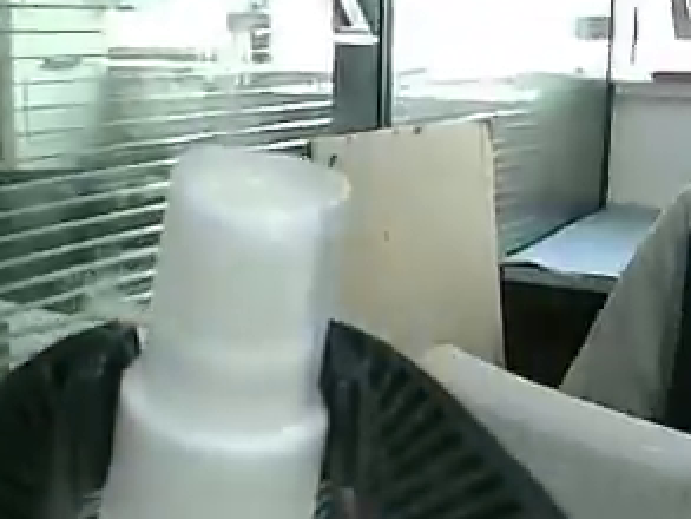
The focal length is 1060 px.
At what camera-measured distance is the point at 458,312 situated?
172.4 cm

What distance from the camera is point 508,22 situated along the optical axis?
2069 millimetres

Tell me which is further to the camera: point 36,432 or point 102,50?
point 102,50

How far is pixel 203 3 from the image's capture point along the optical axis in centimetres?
120.0

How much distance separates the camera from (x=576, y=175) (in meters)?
2.575

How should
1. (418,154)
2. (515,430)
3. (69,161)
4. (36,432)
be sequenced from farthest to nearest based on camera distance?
1. (418,154)
2. (69,161)
3. (515,430)
4. (36,432)

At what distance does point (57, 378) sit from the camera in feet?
0.391

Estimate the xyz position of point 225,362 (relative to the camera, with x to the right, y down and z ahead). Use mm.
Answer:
(-14, 12, 121)

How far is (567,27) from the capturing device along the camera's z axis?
2.386 meters

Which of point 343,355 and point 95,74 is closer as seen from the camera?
point 343,355

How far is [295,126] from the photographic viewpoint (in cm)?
141.5

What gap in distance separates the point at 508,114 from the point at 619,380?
4.070 ft

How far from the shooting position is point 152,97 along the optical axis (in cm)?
113.5

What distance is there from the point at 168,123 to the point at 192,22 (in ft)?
0.400

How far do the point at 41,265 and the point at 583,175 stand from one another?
185.4cm

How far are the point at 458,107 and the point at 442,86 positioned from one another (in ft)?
0.284

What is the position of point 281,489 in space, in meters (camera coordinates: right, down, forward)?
(-0.008, 0.027, 0.126)

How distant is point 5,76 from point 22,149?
7.1 cm

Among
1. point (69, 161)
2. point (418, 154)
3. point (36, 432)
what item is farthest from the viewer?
point (418, 154)

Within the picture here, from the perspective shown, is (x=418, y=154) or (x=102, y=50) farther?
(x=418, y=154)

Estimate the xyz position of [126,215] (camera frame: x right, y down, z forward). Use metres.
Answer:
(-0.233, -0.046, 1.114)

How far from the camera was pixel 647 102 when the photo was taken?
2.866 meters

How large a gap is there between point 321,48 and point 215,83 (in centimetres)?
26.9
